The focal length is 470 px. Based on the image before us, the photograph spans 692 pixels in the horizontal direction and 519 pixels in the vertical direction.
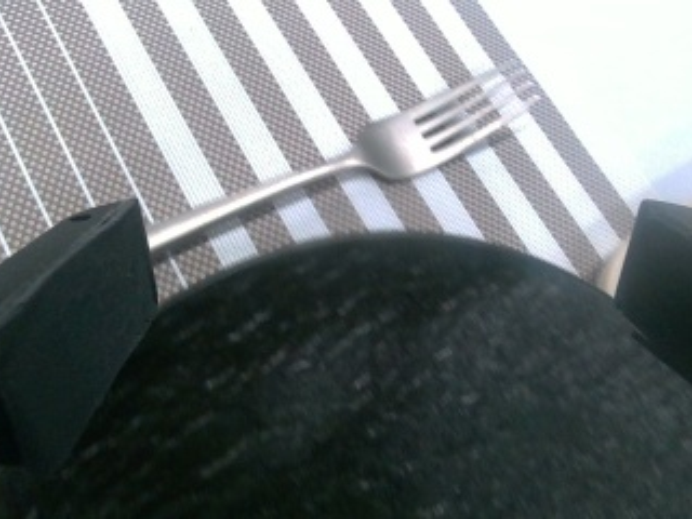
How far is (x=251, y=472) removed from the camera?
11.3 cm

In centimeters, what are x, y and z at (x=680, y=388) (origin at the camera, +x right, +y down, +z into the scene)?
(9.3, 3.6, 12.7)

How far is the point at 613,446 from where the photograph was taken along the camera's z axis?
0.409ft

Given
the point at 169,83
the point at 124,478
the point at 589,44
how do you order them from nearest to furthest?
the point at 124,478 → the point at 169,83 → the point at 589,44

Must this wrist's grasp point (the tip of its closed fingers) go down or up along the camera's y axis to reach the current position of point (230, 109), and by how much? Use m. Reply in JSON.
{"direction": "up", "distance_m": 0.046}

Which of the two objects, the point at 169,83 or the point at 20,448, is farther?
the point at 169,83

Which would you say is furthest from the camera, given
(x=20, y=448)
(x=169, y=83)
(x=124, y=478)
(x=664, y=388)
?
(x=169, y=83)

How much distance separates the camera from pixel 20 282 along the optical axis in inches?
2.37

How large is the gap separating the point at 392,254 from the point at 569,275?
0.05 metres

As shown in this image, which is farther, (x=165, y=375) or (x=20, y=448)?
(x=165, y=375)

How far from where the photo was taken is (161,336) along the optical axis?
4.37 inches

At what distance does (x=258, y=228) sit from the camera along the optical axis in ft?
0.49

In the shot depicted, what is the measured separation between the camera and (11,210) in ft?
0.46

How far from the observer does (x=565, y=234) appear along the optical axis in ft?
0.53

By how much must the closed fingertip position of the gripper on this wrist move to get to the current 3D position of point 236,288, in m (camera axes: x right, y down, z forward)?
(-0.034, 0.012, 0.009)

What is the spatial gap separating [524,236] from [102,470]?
0.14 meters

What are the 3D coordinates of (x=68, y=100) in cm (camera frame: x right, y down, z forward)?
(-8.9, -5.1, 15.2)

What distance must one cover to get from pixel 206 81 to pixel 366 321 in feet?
0.33

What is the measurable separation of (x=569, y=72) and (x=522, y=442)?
142 millimetres

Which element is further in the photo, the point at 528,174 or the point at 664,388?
the point at 528,174

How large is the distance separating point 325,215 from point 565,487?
103mm

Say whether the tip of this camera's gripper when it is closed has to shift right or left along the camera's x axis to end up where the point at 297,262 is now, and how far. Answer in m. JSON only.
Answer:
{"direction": "left", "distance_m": 0.020}

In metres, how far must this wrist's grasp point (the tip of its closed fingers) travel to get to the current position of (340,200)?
0.05

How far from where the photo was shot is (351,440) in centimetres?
11.8

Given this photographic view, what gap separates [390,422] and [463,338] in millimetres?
30

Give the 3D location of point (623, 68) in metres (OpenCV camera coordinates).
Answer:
(0.112, -0.077, 0.186)

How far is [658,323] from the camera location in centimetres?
8.0
